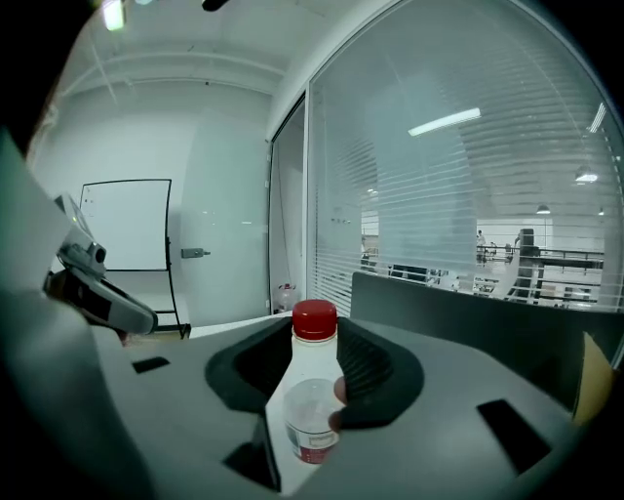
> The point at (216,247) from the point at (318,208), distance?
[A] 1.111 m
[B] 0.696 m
A
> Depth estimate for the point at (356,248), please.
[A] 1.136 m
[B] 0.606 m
B
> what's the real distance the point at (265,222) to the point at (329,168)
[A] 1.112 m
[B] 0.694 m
A
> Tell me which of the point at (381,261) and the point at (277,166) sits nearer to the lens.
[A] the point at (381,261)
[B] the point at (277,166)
A
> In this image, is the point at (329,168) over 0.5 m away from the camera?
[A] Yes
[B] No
A
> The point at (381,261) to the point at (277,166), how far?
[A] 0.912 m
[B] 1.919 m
B
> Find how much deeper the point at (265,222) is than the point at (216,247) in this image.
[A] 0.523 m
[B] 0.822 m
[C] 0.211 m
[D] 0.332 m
D
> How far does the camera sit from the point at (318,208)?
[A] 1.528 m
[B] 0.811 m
B
